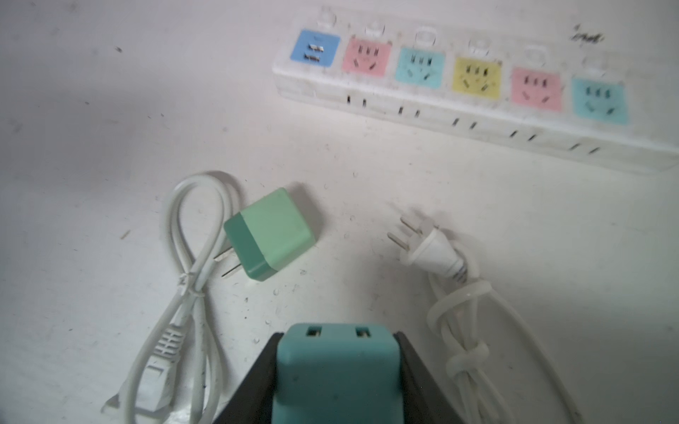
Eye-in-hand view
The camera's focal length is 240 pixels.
Query: To touch the long power strip at (574, 102) and then the green plug at (270, 234), should the gripper travel to the left or right?
[A] left
[B] right
Result: A
Query: To make the long power strip at (574, 102) bump the green plug at (270, 234) by a sideways shove, should the shove go leftward or rightward, as the camera sees it?
[A] rightward
[B] leftward
Result: B
